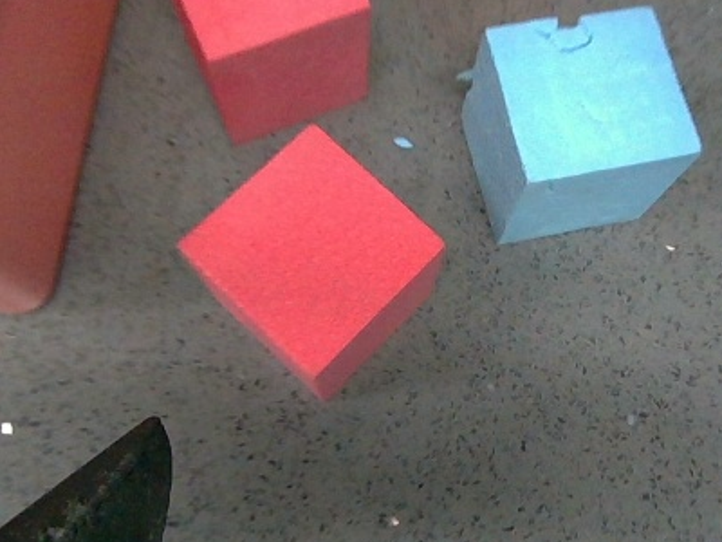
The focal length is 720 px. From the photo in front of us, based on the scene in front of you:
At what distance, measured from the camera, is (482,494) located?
256 mm

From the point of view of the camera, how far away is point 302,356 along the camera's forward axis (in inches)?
8.31

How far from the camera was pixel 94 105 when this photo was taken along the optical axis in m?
0.30

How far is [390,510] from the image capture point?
25.3 cm

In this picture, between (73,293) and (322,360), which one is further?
(73,293)

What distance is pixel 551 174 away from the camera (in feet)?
0.77

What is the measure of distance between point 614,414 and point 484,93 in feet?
0.43

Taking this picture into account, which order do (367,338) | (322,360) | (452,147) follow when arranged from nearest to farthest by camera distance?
1. (322,360)
2. (367,338)
3. (452,147)

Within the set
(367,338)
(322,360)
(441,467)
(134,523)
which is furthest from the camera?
(441,467)

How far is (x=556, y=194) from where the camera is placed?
0.25 m

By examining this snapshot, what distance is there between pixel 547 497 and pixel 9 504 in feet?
0.62

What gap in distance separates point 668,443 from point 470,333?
0.09 metres

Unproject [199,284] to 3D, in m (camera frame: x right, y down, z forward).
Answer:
(-0.061, 0.006, 0.279)

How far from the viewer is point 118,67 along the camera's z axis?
0.31 metres

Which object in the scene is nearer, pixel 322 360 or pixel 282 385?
pixel 322 360

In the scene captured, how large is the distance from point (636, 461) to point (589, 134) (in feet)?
0.40

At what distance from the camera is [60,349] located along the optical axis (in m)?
0.27

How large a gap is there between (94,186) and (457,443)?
0.17 metres

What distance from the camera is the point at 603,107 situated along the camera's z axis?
24.3 centimetres

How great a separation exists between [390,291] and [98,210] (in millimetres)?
135

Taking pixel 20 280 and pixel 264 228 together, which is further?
pixel 20 280

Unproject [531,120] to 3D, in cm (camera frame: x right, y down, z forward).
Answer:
(5.7, -5.0, 24.0)

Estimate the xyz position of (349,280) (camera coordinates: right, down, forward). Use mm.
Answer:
(-3, 3, 219)
